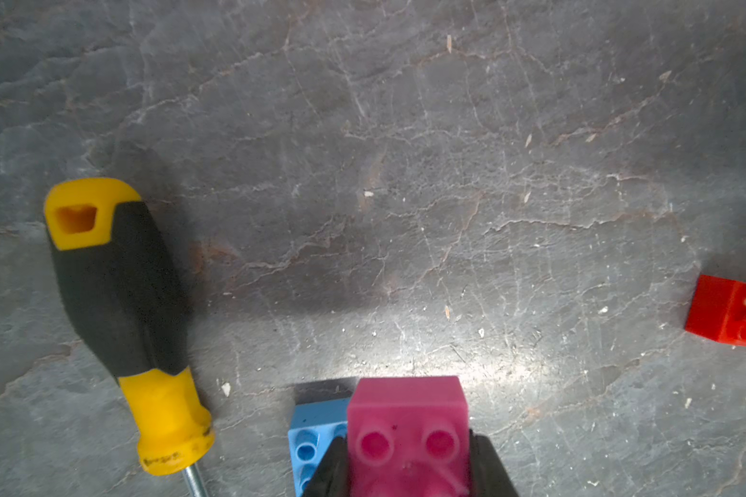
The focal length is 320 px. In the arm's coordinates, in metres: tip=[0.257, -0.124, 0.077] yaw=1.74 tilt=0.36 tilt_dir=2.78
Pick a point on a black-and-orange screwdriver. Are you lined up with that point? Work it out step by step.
Black-and-orange screwdriver: at (123, 295)
Spot straight below the gripper: (406, 460)
Error right in the picture ≈ -0.090 m
Error up in the picture ≈ 0.043 m
Picture right, in the arm's axes = (cos(yaw), sin(yaw)) = (cos(1.74), sin(1.74)) = (-0.168, 0.986)
Picture up, in the arm's axes = (-sin(yaw), cos(yaw)) = (-0.986, -0.168)
Move = error right × picture right + error up × picture up = -0.090 × (-0.168, 0.986) + 0.043 × (-0.986, -0.168) = (-0.027, -0.096) m
Goal = tip + move = (0.257, -0.124) + (-0.027, -0.096) = (0.230, -0.220) m
Distance to move = √((-0.027)² + (-0.096)²) = 0.100 m
Lined up (within 0.02 m)? 0.100 ≥ 0.02, so no
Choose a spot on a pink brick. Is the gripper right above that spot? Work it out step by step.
Pink brick: at (406, 415)
Spot straight below the gripper: (406, 460)
Error right in the picture ≈ -0.002 m
Error up in the picture ≈ 0.020 m
Picture right, in the arm's axes = (cos(yaw), sin(yaw)) = (cos(1.74), sin(1.74)) = (-0.168, 0.986)
Picture up, in the arm's axes = (-sin(yaw), cos(yaw)) = (-0.986, -0.168)
Move = error right × picture right + error up × picture up = -0.002 × (-0.168, 0.986) + 0.020 × (-0.986, -0.168) = (-0.019, -0.005) m
Goal = tip + move = (0.257, -0.124) + (-0.019, -0.005) = (0.238, -0.129) m
Distance to move = √((-0.019)² + (-0.005)²) = 0.01965 m
Lined up (within 0.02 m)? 0.01965 < 0.02, so yes
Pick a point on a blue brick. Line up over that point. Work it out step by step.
Blue brick: at (320, 419)
Spot straight below the gripper: (406, 460)
Error right in the picture ≈ -0.029 m
Error up in the picture ≈ -0.016 m (measured parallel to the ground, though from here the point appears above the landing spot)
Picture right, in the arm's axes = (cos(yaw), sin(yaw)) = (cos(1.74), sin(1.74)) = (-0.168, 0.986)
Picture up, in the arm's axes = (-sin(yaw), cos(yaw)) = (-0.986, -0.168)
Move = error right × picture right + error up × picture up = -0.029 × (-0.168, 0.986) + (-0.016) × (-0.986, -0.168) = (0.021, -0.026) m
Goal = tip + move = (0.257, -0.124) + (0.021, -0.026) = (0.278, -0.150) m
Distance to move = √(0.021² + (-0.026)²) = 0.033 m
Lined up before moving (within 0.02 m)? 0.033 ≥ 0.02, so no
